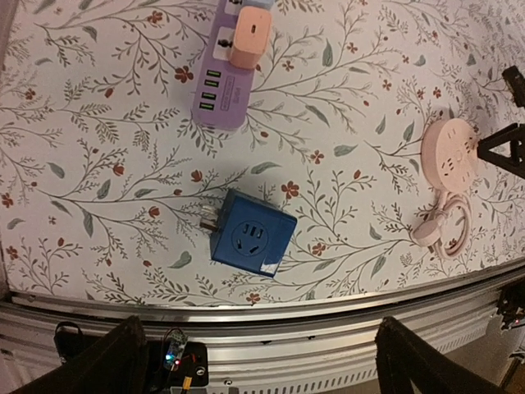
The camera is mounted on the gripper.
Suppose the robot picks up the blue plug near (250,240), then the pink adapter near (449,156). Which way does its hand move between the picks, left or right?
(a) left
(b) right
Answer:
b
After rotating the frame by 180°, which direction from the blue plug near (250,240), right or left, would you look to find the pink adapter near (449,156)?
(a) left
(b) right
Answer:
a
